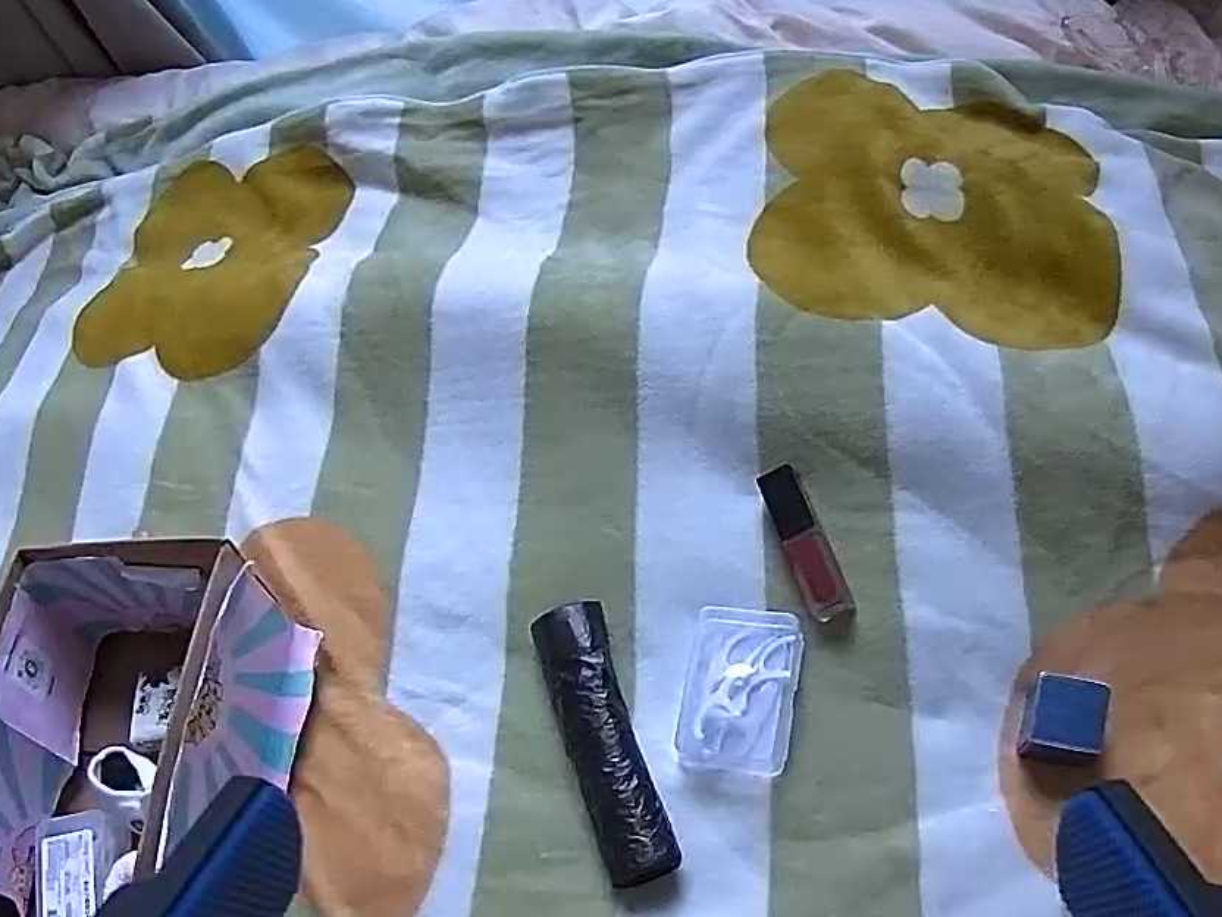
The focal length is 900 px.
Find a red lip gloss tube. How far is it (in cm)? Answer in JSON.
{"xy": [805, 545], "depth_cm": 46.3}
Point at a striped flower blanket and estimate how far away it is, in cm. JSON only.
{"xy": [611, 354], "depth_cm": 52.8}
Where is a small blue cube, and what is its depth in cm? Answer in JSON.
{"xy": [1067, 717], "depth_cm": 39.3}
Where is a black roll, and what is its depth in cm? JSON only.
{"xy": [604, 747], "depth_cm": 43.0}
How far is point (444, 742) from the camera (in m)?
0.460
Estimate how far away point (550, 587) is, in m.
0.495
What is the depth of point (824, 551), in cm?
45.9
